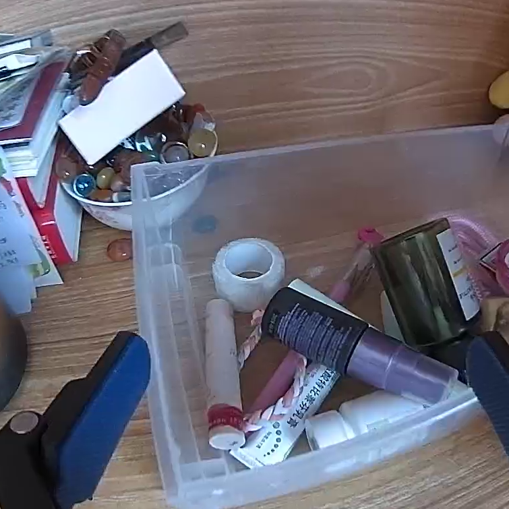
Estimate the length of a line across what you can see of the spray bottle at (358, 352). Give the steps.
True span ≈ 2.1 cm
Opposite edges: (349, 373), (370, 328)
Span in the image = √((370 − 349)² + (373 − 328)²) = 50 px
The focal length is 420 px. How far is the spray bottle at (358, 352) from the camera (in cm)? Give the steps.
Depth = focal length × true span ÷ span in the image = 420 × 2.1 ÷ 50 = 17.6 cm
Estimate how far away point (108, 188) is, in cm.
22.8
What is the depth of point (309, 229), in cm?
27.0
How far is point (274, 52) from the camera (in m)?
0.30
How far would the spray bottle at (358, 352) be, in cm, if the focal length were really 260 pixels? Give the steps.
Depth = focal length × true span ÷ span in the image = 260 × 2.1 ÷ 50 = 10.9 cm
